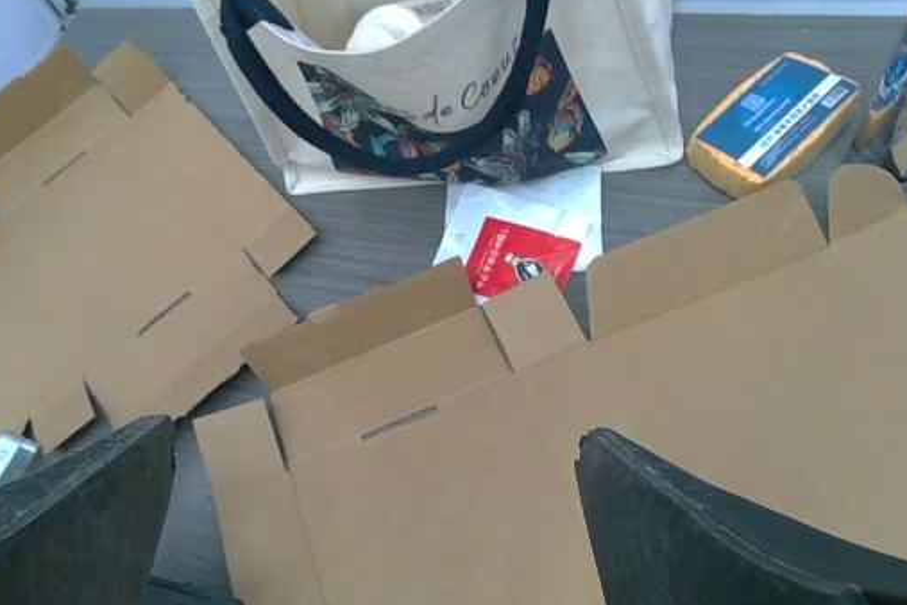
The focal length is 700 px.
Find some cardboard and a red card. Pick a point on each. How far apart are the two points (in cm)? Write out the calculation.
Cardboard: at (115, 285), depth ≈ 65.4 cm
Red card: at (512, 253), depth ≈ 54.5 cm
Offset across the image ≈ 35.2 cm
Depth offset = 65.4 − 54.5 = 10.9 cm
Straight-line distance = √(offset across the image² + depth offset²) = √(35.2² + 10.9²) = 36.8 cm
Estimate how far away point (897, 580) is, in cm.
6.8
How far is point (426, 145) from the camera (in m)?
0.530
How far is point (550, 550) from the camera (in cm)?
45.2
